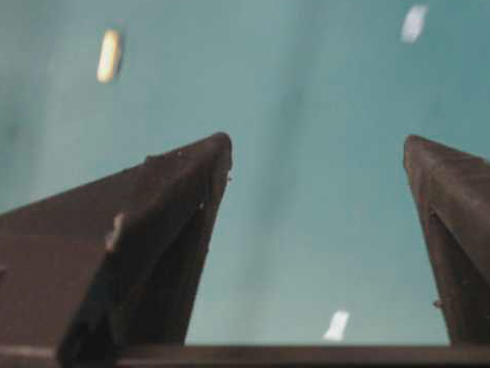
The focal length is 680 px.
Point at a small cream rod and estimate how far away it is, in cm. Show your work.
Location: (110, 54)
Opposite edges: (106, 83), (114, 28)
Size in the image = √((114 − 106)² + (83 − 28)²) = 56 px
Real size ≈ 3.3 cm
Distance from the camera = focal length × real size ÷ size in the image = 680 × 3.3 ÷ 56 = 40.1 cm
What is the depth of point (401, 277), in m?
0.456
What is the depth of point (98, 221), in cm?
9.7
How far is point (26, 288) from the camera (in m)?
0.080
